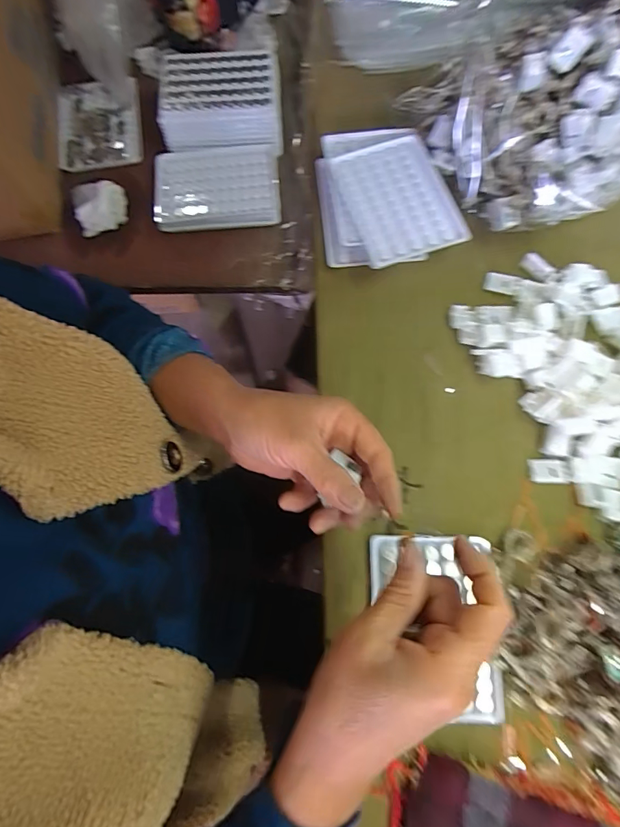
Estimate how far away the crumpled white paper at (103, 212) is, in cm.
48.1
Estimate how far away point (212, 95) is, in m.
0.47
